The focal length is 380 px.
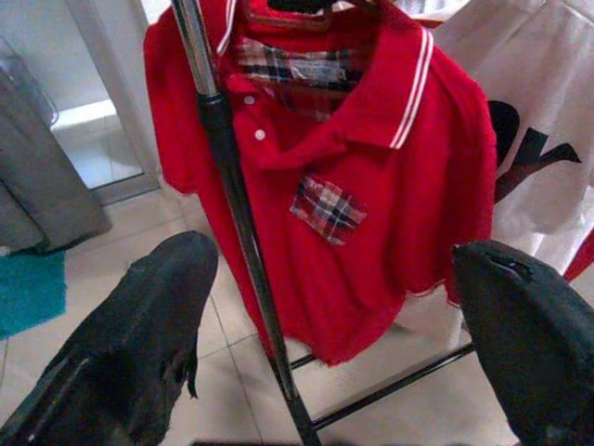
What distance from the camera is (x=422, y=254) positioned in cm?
41.4

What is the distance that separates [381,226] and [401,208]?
0.039m

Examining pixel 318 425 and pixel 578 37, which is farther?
pixel 318 425

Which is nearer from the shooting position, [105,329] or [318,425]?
[105,329]

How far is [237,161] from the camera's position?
36.3 centimetres

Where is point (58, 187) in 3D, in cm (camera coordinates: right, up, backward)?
(-63.5, 9.4, -98.9)

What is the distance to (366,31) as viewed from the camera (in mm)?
313

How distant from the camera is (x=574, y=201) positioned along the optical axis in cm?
36.9

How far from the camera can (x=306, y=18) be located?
325 mm

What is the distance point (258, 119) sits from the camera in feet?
1.262

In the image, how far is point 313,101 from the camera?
0.367 m

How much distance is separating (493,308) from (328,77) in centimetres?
30.2

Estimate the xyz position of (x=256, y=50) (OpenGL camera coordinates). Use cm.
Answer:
(-4.0, 16.0, -34.9)

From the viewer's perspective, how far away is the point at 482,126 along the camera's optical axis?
0.997 ft

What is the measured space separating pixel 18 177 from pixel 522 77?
41.89 inches

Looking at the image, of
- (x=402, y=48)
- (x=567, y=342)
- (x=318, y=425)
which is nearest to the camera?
(x=567, y=342)

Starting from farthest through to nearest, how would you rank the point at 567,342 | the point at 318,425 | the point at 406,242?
the point at 318,425 > the point at 406,242 > the point at 567,342

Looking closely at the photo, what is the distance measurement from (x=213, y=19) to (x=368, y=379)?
0.770m

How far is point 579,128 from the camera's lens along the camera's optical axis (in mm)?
330

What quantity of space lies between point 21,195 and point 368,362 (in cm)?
95.0

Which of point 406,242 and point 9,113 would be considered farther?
point 9,113

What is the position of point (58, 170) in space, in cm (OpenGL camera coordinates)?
(-62.0, 13.5, -96.5)

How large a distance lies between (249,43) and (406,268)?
29.2 cm
